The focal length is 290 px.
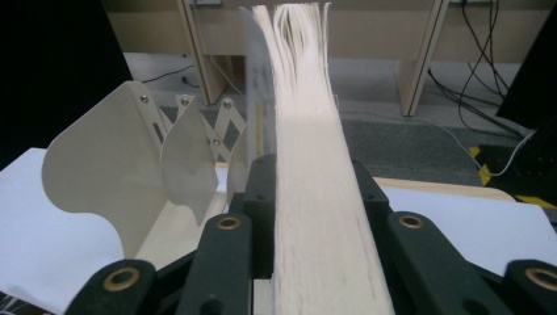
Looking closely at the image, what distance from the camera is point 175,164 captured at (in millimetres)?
281

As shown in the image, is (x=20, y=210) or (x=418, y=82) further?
(x=418, y=82)

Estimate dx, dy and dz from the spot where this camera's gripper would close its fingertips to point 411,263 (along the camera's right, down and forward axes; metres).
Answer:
(0.019, 0.015, -0.054)

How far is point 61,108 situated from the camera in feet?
4.609

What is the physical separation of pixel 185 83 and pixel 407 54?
1.443 meters

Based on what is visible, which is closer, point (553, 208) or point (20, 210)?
point (20, 210)

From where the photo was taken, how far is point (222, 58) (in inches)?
70.41

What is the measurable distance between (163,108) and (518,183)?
1881mm

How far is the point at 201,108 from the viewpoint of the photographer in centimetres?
176.6

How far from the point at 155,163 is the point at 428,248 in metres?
0.361

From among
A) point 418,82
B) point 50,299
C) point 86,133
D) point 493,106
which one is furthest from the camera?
point 493,106

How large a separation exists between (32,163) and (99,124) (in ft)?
1.064

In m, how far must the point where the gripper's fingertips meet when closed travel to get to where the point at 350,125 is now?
1.532

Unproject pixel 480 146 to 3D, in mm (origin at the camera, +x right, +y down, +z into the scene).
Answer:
(971, -56, 1363)

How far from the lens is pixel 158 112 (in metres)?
0.327

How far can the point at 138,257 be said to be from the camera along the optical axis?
1.104 ft

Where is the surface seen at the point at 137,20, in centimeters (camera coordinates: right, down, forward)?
(-74.5, -73.0, 150.0)

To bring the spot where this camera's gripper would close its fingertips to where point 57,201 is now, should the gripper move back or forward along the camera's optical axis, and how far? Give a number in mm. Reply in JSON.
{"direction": "forward", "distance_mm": 125}

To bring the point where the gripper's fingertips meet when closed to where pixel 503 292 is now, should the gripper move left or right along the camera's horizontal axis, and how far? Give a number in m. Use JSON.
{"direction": "right", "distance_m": 0.037}

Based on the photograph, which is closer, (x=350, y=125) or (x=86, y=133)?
(x=86, y=133)

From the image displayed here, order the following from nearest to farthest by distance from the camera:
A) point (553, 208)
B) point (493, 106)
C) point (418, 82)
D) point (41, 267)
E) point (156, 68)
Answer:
point (41, 267)
point (553, 208)
point (418, 82)
point (493, 106)
point (156, 68)

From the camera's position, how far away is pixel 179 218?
0.377m

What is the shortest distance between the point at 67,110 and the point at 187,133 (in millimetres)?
1528

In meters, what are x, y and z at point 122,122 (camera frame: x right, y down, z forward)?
(-0.166, -0.038, 0.303)

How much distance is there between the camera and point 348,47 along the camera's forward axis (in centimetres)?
141.6

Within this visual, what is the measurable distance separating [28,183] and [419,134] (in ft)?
5.085

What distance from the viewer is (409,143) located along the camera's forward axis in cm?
144.4
